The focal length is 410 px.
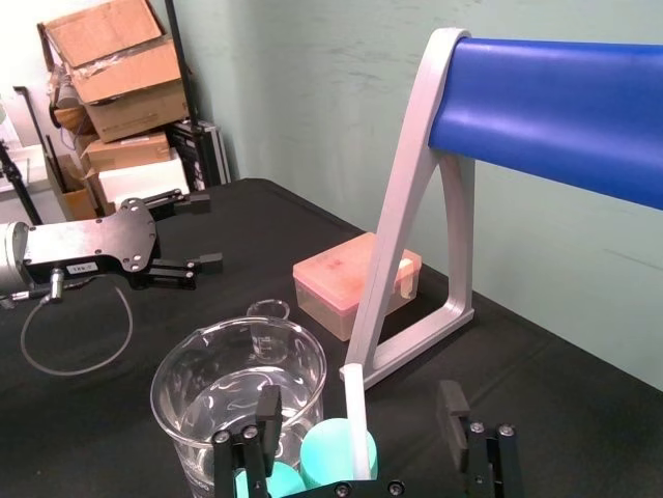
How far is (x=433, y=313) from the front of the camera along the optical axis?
0.417 metres

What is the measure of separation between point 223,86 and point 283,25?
0.525 meters

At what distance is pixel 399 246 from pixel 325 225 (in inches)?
13.32

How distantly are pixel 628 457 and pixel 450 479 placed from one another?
13.4 centimetres

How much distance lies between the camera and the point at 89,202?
7.051ft

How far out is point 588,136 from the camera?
0.205 m

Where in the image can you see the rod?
[354,392]

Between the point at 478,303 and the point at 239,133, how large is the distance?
51.00 inches

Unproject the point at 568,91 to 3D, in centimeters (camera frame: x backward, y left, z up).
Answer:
(-20.9, -12.1, 8.5)

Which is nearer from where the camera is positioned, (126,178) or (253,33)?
(253,33)

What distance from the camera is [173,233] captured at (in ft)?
2.050

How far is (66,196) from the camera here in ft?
6.891

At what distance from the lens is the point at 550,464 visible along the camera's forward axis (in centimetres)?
29.4

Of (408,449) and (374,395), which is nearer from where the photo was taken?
(408,449)

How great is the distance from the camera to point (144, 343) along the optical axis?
0.419 m

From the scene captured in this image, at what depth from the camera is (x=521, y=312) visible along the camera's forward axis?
0.769 metres

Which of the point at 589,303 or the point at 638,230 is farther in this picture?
the point at 589,303

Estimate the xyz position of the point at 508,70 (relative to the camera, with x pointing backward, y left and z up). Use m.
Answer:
(-0.231, -0.099, 0.106)
